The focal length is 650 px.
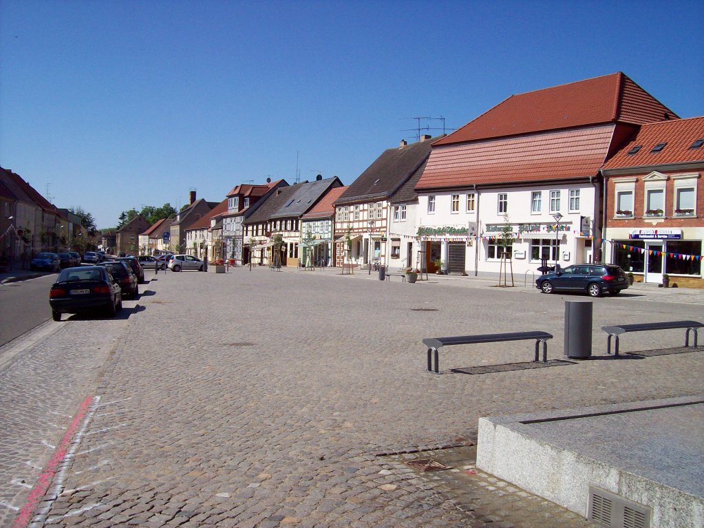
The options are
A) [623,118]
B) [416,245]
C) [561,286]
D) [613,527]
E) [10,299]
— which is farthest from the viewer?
[416,245]

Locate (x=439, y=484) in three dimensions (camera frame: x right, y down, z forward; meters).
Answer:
(0.70, 1.76, 5.21)

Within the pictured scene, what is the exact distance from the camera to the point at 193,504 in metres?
4.72

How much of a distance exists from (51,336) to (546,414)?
12.0 metres

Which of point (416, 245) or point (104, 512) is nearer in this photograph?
point (104, 512)

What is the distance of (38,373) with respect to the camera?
392 inches

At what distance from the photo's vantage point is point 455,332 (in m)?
14.5

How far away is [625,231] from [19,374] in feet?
115

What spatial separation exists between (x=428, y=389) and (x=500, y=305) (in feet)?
48.6

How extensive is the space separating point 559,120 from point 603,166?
6.10 metres

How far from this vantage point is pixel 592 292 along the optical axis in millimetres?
29838

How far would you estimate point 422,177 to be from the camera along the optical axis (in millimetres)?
51747

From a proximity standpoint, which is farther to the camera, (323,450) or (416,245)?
(416,245)

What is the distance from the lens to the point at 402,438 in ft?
21.1

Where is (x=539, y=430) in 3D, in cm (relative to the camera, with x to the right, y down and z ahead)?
(155, 137, 535)

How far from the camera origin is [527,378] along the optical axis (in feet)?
31.0

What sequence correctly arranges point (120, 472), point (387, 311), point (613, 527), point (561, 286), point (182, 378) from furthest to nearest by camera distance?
1. point (561, 286)
2. point (387, 311)
3. point (182, 378)
4. point (120, 472)
5. point (613, 527)

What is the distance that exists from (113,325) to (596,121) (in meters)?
33.7

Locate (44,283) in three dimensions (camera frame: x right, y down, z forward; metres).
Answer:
(-17.26, 1.08, 36.54)

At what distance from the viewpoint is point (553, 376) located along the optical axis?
31.7ft

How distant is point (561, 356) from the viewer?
1152 centimetres

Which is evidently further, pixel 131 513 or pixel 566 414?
pixel 566 414

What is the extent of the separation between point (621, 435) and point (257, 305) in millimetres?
17267
